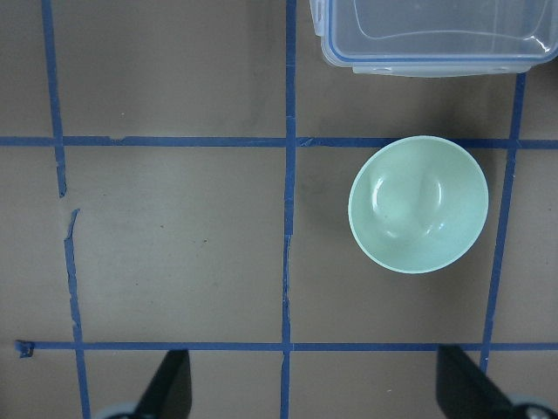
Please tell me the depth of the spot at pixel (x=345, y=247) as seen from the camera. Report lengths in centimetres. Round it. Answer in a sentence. The spot at pixel (x=345, y=247) is at a depth of 46cm.
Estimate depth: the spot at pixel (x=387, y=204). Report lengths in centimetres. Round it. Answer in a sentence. From the lens, the spot at pixel (x=387, y=204) is about 44cm away.
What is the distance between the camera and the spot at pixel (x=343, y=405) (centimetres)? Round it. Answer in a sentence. Measured from the camera, the spot at pixel (x=343, y=405) is 50cm away.
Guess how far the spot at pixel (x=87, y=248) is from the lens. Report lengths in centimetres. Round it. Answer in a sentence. The estimated depth of the spot at pixel (x=87, y=248) from the camera is 46cm.
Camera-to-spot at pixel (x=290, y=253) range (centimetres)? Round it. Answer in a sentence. The spot at pixel (x=290, y=253) appears at a camera distance of 46cm.
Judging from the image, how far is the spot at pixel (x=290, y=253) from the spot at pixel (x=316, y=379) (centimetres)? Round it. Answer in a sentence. The distance from the spot at pixel (x=290, y=253) to the spot at pixel (x=316, y=379) is 16cm.
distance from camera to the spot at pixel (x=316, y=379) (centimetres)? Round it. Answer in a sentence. Relative to the camera, the spot at pixel (x=316, y=379) sits at a depth of 49cm.
